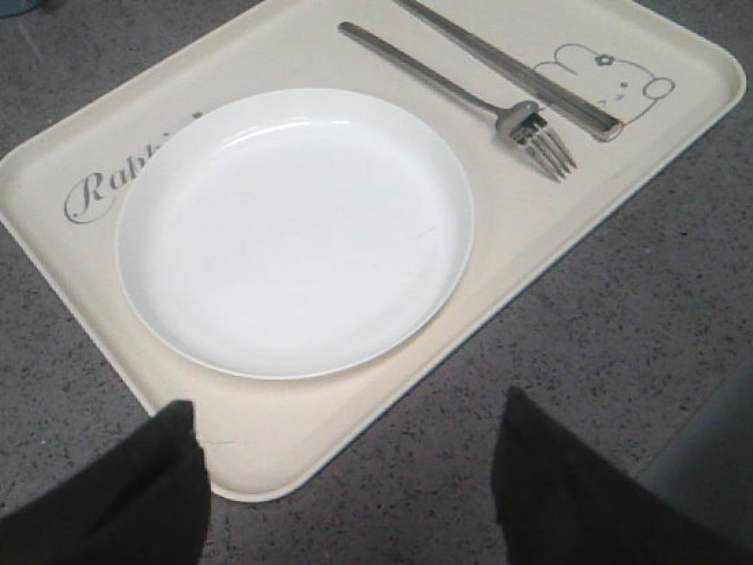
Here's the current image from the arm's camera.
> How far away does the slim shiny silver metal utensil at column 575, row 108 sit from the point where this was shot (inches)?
Around 15.4 in.
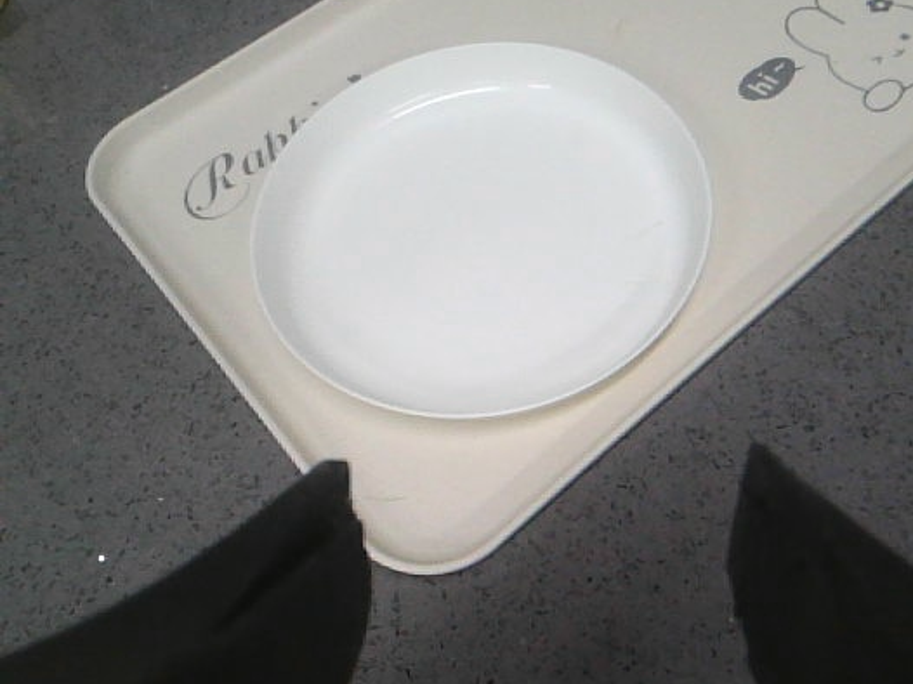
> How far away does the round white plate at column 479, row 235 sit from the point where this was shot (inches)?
Around 14.0 in.
